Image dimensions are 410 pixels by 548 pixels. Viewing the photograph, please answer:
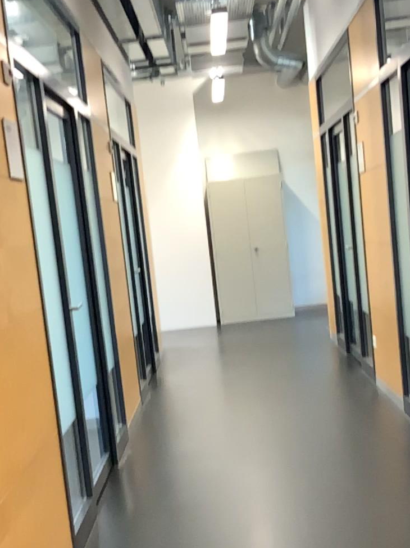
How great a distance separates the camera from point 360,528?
3746 mm

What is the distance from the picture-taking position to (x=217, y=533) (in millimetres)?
3859

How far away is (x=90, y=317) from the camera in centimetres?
456

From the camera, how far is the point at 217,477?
4.66 meters

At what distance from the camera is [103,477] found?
4.58 m

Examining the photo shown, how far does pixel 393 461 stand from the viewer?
4.73 m
